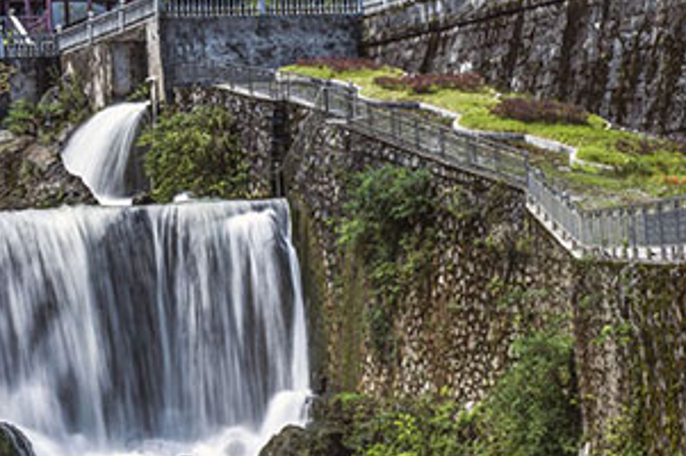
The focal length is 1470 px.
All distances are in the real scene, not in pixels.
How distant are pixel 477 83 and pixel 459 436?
12238 millimetres

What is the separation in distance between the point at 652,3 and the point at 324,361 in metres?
8.85

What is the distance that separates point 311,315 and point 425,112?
4.23m

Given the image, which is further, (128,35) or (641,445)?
(128,35)

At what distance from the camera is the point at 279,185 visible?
2810cm

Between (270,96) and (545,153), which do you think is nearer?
(545,153)

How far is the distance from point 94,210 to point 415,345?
747cm

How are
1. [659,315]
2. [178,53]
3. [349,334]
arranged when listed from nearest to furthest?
[659,315] < [349,334] < [178,53]

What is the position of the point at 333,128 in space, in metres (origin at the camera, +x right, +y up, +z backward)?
(-0.15, 1.67, -24.82)

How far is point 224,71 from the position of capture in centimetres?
3169

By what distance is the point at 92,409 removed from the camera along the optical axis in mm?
24063

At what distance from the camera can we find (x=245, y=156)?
96.4ft

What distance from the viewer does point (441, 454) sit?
1856cm

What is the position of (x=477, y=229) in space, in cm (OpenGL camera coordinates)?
(179, -1, -1971)

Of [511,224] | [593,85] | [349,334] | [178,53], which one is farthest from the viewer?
[178,53]

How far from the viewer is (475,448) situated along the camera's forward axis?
18.3 m

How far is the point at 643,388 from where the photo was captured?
44.1ft

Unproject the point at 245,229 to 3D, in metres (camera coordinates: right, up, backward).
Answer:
(-1.70, -0.02, -25.54)

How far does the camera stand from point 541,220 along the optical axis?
1790cm

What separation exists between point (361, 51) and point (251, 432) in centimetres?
1506

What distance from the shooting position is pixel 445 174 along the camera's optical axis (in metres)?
20.9

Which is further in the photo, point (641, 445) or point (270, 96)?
point (270, 96)

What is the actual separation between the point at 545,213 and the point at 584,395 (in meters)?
2.82
